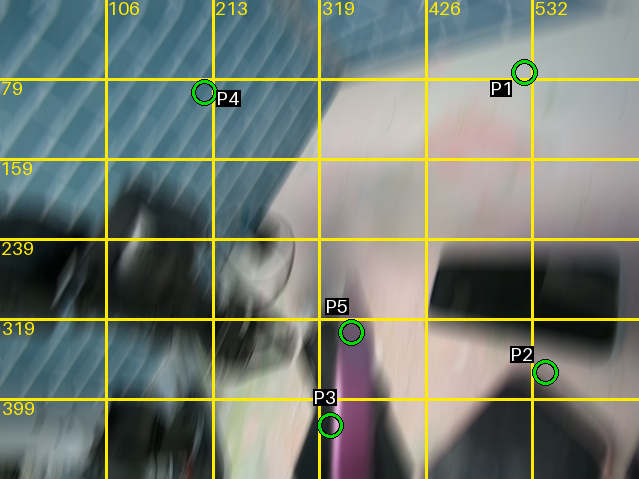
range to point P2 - 8.4 inches
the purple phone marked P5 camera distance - 2.7 inches
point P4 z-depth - 26.0 inches
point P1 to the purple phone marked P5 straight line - 17.3 inches
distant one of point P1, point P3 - point P1
